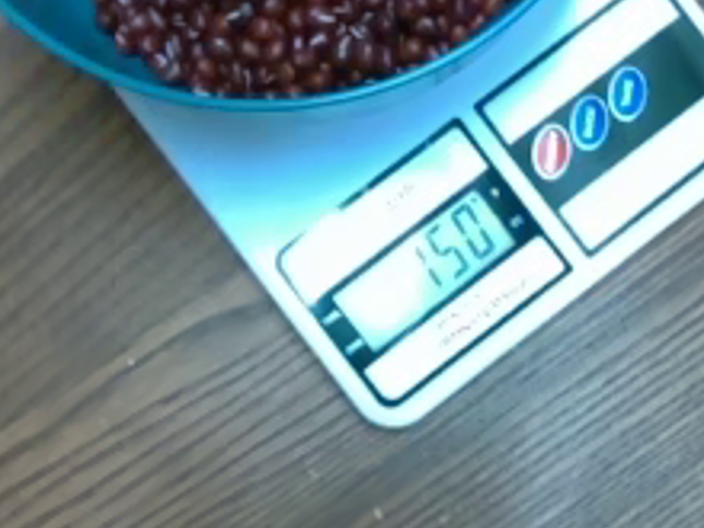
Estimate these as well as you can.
the point at (360, 312) z distance from camera (centimeters): 30.0
the point at (302, 30) camera range (centimeters): 26.8
closer one (the point at (318, 465), the point at (264, 65)): point at (264, 65)
camera-to-point at (401, 30) distance (centimeters): 26.9
range the point at (558, 14) to the point at (401, 30) (centimeters): 6.1
depth to the point at (222, 225) (centimeters): 30.3
